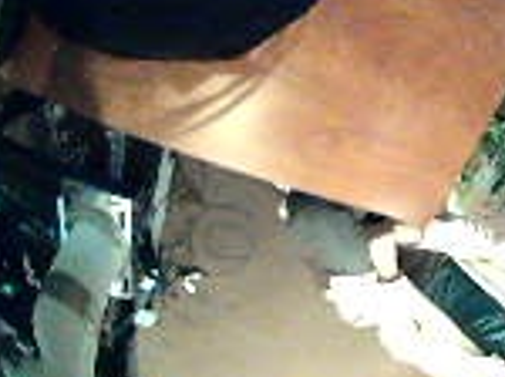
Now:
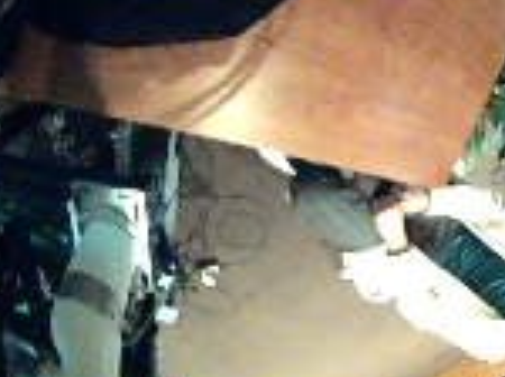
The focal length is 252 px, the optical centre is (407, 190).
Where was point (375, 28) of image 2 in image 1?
[374, 62]
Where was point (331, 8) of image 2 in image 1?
[331, 39]
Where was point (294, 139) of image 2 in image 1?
[287, 169]
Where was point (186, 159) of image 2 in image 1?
[179, 166]
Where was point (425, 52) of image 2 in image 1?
[423, 88]
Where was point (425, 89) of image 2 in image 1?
[420, 126]
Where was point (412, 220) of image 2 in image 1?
[403, 250]
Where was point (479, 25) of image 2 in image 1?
[479, 65]
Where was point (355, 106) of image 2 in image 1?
[348, 138]
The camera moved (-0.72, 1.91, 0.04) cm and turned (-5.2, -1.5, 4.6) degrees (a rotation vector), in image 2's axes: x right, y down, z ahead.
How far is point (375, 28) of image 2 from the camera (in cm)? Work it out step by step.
In image 1: (374, 62)
Lens distortion: too large to triangulate
Depth ~ 27.8 cm
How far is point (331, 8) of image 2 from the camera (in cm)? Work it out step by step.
In image 1: (331, 39)
Lens distortion: too large to triangulate
Depth ~ 24.0 cm
